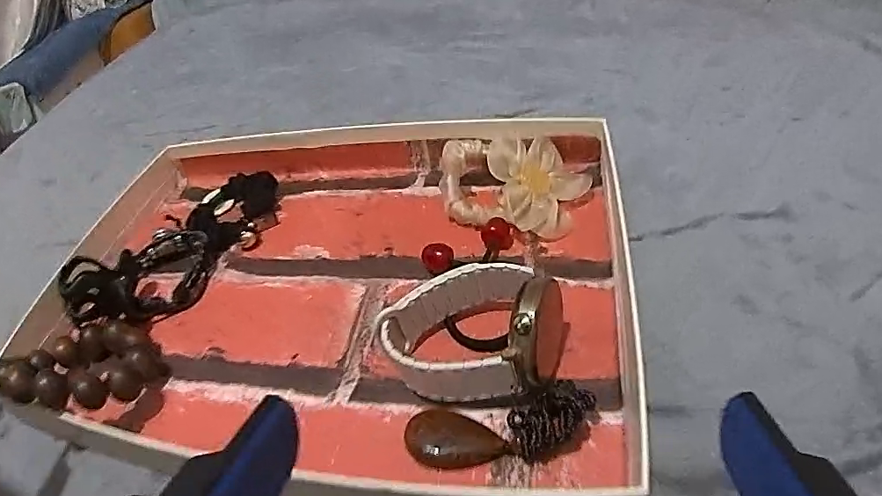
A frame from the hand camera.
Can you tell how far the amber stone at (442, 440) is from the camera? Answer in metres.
0.197 metres

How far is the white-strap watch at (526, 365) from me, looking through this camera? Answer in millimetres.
199 millimetres

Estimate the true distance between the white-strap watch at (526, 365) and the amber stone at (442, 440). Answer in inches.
1.7 inches

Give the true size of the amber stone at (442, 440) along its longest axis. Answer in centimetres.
3.7 centimetres

